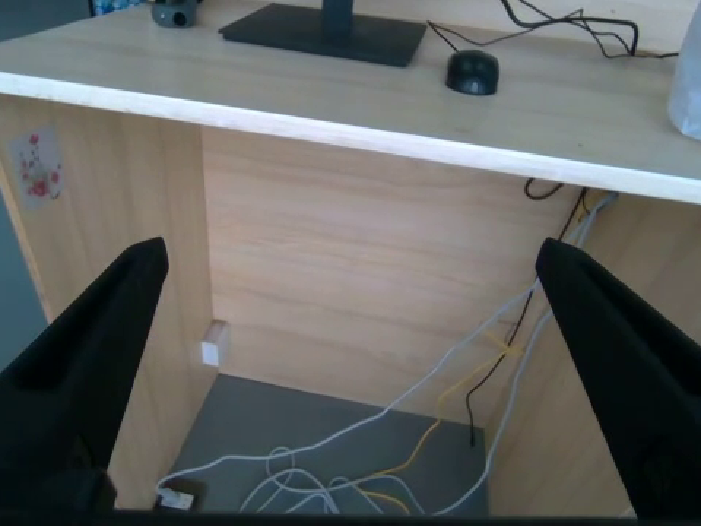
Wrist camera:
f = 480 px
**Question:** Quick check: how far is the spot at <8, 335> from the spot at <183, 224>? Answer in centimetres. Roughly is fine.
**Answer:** 84

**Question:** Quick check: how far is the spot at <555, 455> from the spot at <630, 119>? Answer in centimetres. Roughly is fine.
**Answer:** 61

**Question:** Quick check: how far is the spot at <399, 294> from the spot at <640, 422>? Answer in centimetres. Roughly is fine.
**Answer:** 96

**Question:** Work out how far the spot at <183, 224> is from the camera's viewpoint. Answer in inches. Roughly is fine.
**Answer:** 35

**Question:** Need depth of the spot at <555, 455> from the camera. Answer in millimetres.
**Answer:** 846

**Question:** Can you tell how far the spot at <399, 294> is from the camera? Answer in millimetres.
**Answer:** 1050

